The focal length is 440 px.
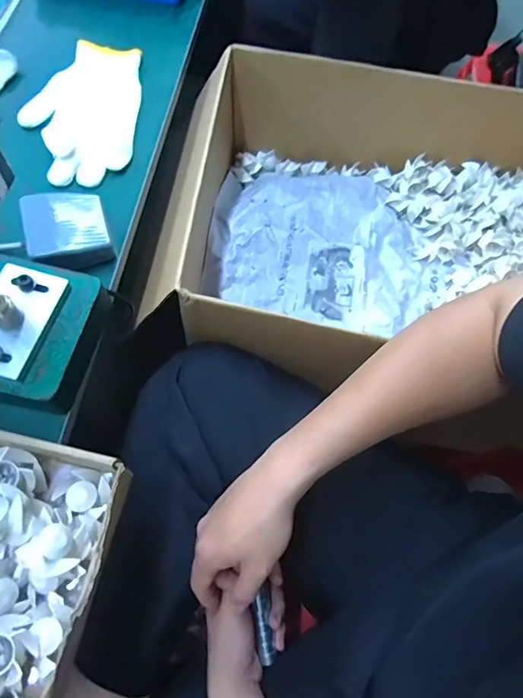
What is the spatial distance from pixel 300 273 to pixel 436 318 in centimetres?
30.9

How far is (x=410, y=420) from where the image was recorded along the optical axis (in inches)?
14.74

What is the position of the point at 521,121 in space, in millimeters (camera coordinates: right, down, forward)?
(379, -332, 648)

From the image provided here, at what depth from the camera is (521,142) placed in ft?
2.196

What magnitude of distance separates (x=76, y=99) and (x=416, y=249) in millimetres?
515

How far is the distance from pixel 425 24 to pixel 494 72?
45.7 cm

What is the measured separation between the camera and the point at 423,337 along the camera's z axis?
1.219ft

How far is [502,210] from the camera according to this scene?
65.8cm

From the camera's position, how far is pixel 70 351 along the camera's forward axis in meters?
0.394

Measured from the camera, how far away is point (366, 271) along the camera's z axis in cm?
65.6

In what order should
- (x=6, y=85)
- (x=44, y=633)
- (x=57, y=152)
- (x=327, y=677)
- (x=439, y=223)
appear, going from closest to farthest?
1. (x=44, y=633)
2. (x=327, y=677)
3. (x=57, y=152)
4. (x=6, y=85)
5. (x=439, y=223)

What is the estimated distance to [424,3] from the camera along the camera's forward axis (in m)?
0.680

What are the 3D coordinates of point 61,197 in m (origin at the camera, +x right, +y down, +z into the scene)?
(-0.215, -0.163, 0.478)

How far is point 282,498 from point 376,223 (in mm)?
480

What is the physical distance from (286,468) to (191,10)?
2.196 ft

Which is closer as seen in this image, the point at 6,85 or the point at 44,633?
the point at 44,633

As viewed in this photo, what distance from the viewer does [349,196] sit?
27.34 inches

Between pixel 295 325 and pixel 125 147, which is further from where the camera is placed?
pixel 125 147

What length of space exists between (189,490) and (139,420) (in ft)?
0.290

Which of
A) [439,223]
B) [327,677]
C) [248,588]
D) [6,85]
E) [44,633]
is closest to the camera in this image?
[44,633]

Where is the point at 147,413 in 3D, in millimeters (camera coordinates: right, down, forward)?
(-117, 66, 457)

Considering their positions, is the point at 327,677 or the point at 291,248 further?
the point at 291,248

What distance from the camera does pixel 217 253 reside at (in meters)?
0.640
